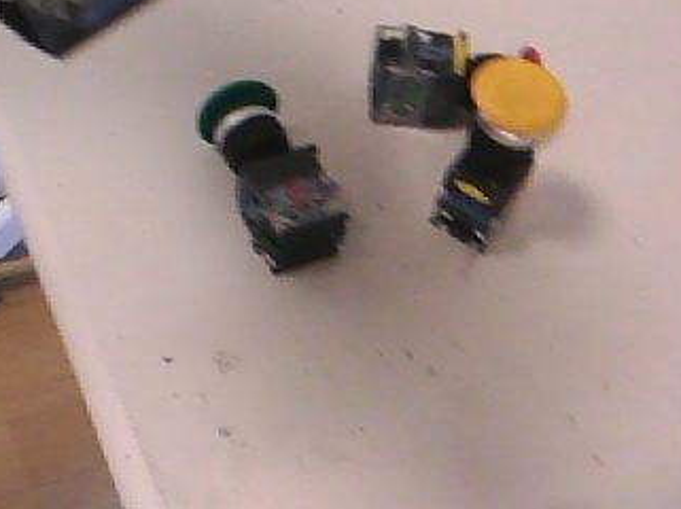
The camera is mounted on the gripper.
Input: The yellow button at pixel (520, 94): how wide?
Output: Around 1.6 inches
Input: Along the viewing direction, how far away is the yellow button at pixel (520, 94)?
Output: Around 16.9 inches
